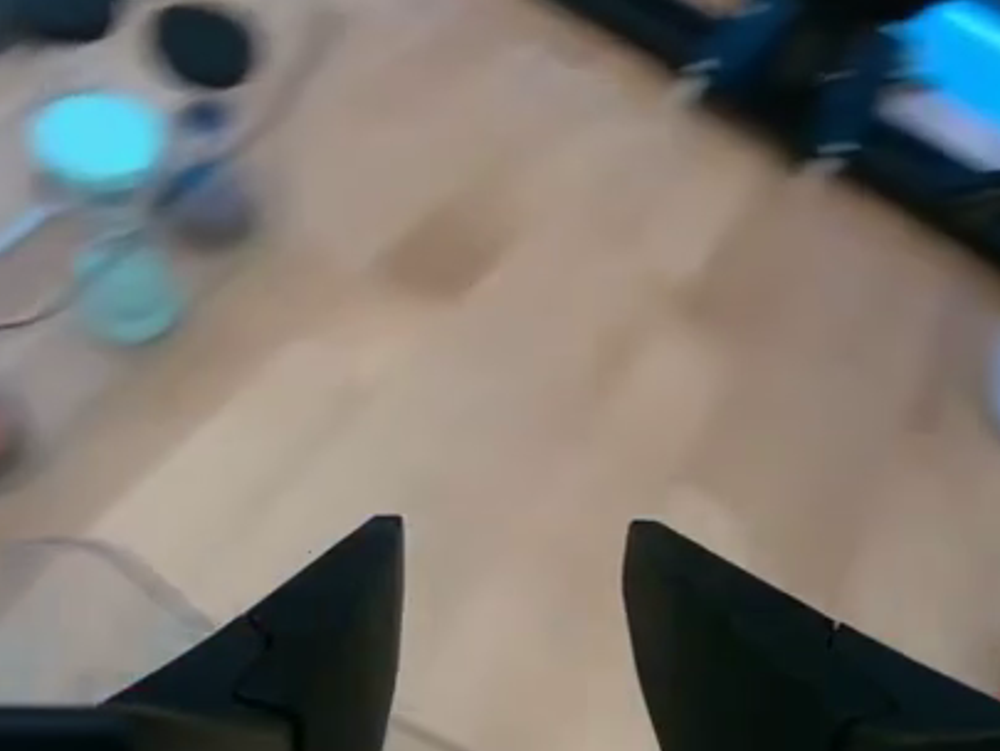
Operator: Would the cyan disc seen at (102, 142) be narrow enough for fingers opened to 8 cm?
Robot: yep
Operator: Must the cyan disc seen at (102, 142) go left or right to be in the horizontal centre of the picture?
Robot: right
